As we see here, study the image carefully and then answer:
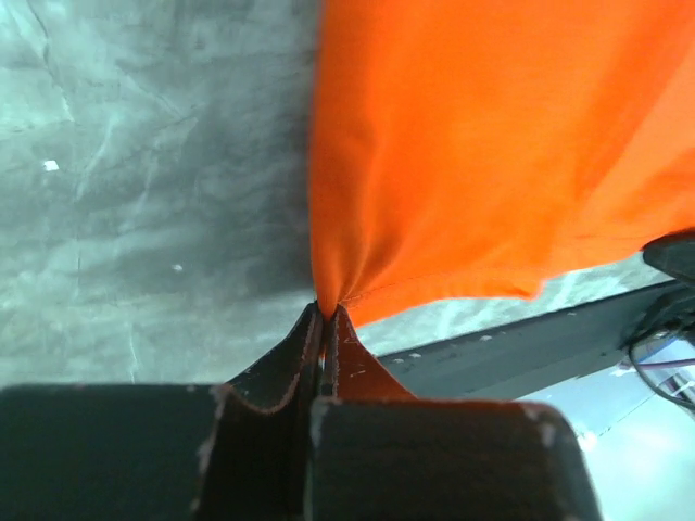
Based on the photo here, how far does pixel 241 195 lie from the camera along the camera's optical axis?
0.121 metres

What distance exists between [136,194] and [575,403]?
0.545 meters

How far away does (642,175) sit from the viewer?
18.6 cm

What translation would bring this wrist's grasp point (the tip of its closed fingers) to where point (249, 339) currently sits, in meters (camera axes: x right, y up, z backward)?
(-0.032, -0.012, -0.019)

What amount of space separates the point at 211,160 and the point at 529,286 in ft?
0.572

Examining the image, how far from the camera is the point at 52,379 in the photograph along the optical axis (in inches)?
5.51

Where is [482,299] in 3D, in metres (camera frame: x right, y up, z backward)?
(0.072, -0.019, -0.224)

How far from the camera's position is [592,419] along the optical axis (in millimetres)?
648

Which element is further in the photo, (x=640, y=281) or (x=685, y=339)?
(x=685, y=339)

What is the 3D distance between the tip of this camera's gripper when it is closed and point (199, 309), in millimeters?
45

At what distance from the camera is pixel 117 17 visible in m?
0.081

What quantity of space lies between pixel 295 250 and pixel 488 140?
0.242 ft

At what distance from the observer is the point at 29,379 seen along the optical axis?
136mm

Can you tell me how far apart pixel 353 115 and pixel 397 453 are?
0.323 feet

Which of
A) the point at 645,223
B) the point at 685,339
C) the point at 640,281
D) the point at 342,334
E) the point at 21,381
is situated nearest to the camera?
the point at 342,334

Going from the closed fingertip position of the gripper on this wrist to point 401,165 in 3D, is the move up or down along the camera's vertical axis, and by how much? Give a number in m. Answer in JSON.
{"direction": "up", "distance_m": 0.048}

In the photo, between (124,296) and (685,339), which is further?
(685,339)

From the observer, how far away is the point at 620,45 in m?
0.132

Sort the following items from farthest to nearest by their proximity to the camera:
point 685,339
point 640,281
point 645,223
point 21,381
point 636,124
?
point 685,339 → point 640,281 → point 645,223 → point 636,124 → point 21,381

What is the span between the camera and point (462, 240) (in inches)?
6.76

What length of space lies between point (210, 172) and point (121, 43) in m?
0.035

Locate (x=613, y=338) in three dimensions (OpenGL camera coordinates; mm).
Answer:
(235, -66, -370)

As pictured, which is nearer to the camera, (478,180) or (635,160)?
(478,180)

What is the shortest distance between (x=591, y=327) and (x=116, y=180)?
341mm

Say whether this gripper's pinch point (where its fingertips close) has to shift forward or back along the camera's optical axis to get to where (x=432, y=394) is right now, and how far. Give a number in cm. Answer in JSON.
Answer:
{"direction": "forward", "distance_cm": 13.2}

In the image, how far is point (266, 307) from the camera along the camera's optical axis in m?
0.159

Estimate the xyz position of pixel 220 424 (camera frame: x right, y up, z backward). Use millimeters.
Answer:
(-11, -14, -37)
